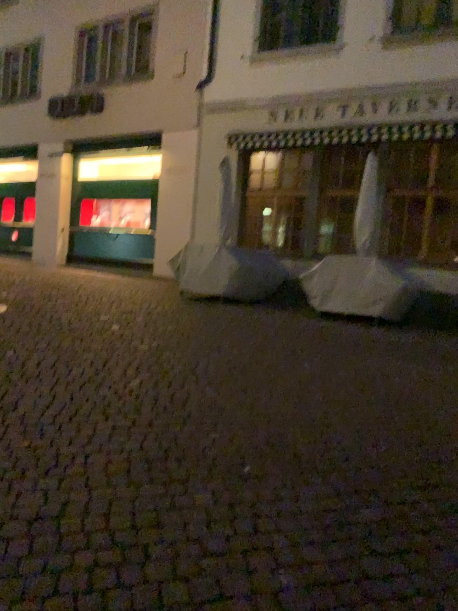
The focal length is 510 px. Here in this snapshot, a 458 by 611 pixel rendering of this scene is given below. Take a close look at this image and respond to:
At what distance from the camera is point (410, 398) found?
3.81 m

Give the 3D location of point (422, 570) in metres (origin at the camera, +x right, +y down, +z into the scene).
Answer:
(0.73, 1.03, 1.92)

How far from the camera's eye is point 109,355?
441 cm

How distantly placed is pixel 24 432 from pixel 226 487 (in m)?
1.24

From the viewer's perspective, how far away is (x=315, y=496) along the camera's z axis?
2488 millimetres

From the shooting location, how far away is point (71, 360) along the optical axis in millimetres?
4289

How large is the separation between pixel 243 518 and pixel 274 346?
245 centimetres

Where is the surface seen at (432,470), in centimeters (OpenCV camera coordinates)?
(111, 93, 277)

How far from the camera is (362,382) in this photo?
4.02 m

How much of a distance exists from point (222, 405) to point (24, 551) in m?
1.73

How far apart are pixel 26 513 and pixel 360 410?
7.46ft

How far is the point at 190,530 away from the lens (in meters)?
2.15

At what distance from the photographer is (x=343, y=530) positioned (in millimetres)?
2209

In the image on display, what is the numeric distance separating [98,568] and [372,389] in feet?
8.64

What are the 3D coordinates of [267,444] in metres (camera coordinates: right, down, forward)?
(0.23, 0.86, 3.03)

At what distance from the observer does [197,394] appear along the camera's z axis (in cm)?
361

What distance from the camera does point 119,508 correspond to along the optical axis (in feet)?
7.38
